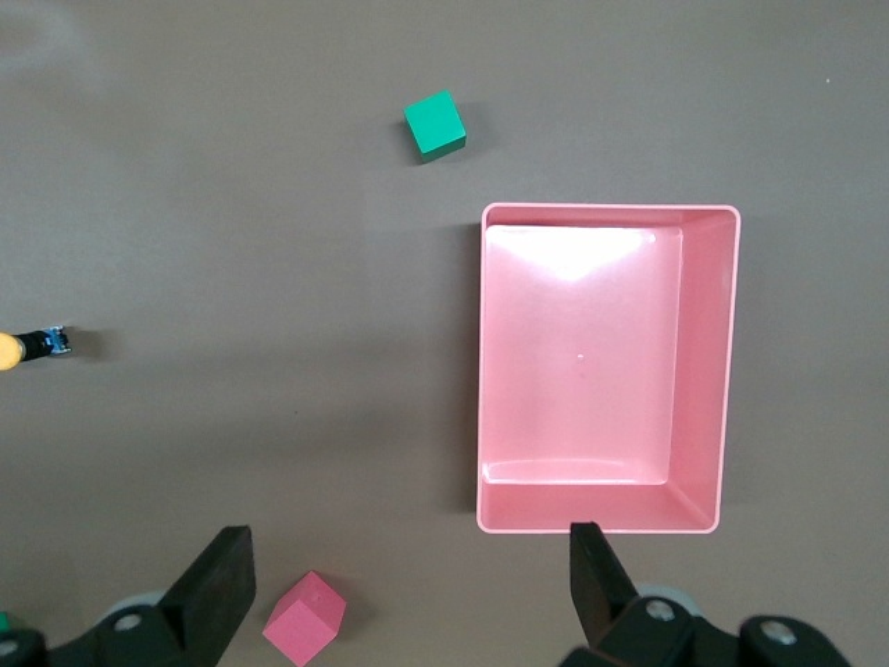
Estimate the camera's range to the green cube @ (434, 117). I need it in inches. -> 21 in.
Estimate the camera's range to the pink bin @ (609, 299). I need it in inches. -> 24 in.
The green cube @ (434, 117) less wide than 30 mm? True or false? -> False.
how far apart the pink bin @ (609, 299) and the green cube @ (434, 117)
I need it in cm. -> It comes to 27 cm.
